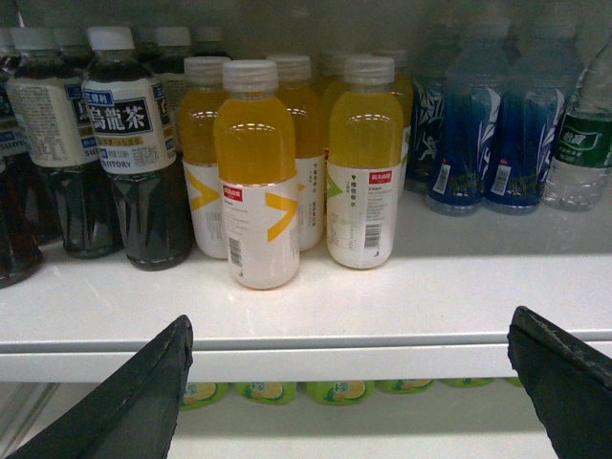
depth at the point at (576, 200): 47.3 centimeters
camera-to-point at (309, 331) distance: 29.7 centimeters
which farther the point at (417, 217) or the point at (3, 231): the point at (417, 217)
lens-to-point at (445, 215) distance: 47.3 centimeters
